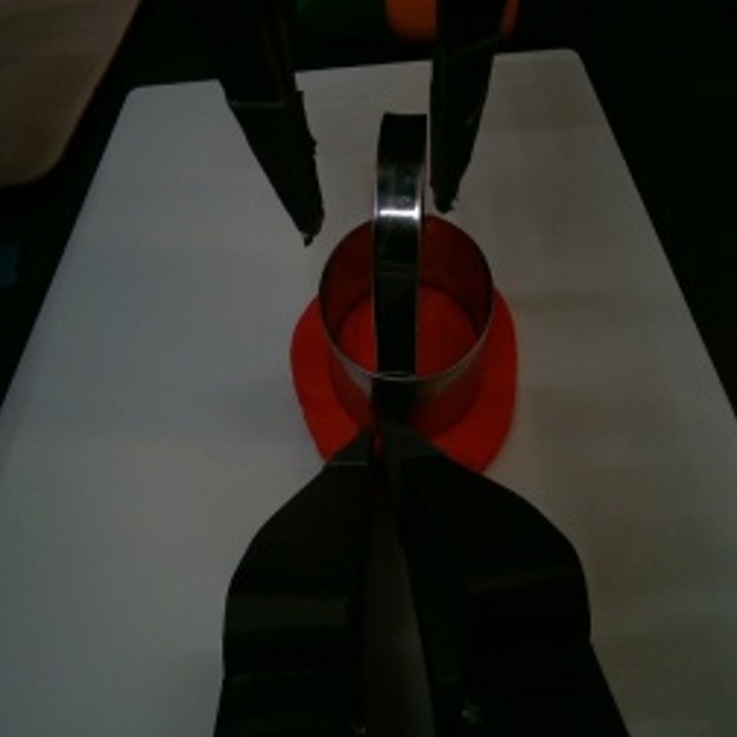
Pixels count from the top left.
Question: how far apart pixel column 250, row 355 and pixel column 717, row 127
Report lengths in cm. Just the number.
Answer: 22.0

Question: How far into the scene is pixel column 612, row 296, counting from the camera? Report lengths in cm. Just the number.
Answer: 16.8

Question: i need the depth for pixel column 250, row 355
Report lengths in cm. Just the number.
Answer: 16.8

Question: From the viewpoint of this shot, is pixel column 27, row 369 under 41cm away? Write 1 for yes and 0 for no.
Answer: 1

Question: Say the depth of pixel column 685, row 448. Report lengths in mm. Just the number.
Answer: 141

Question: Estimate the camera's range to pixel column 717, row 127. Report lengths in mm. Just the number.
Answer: 206

